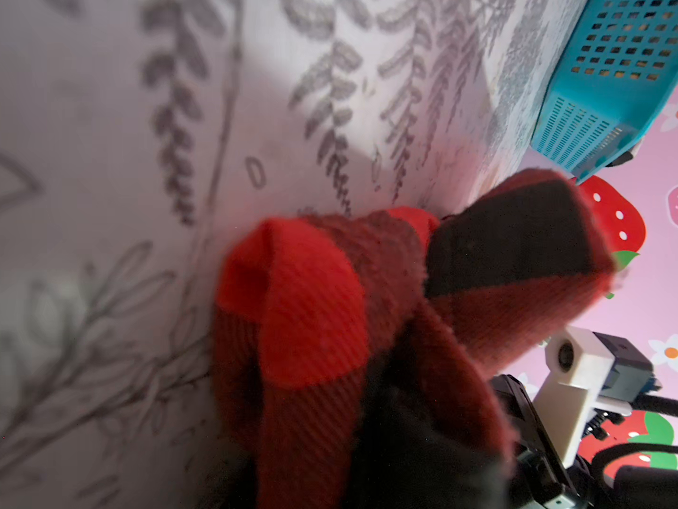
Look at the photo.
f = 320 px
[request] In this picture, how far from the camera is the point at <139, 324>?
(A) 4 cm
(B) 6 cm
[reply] A
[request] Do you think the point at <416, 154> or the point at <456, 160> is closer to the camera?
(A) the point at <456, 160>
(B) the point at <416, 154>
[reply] B
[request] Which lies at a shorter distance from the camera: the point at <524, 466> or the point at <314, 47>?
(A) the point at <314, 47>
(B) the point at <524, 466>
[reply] A
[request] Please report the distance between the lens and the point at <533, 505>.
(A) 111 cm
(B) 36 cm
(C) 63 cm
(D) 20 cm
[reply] D
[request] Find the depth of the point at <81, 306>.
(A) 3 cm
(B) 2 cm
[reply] A
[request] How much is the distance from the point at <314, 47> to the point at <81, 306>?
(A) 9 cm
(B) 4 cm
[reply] B
